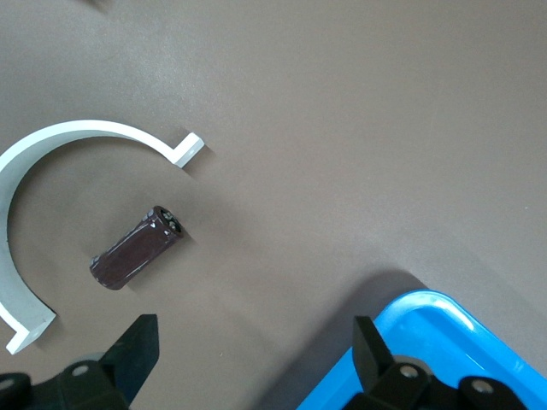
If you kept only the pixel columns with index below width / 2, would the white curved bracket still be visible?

yes

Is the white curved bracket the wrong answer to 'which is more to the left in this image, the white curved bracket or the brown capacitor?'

no

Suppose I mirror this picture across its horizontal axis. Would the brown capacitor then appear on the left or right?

left

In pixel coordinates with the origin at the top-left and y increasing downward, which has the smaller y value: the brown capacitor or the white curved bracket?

the brown capacitor

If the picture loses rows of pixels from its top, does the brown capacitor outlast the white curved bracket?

no

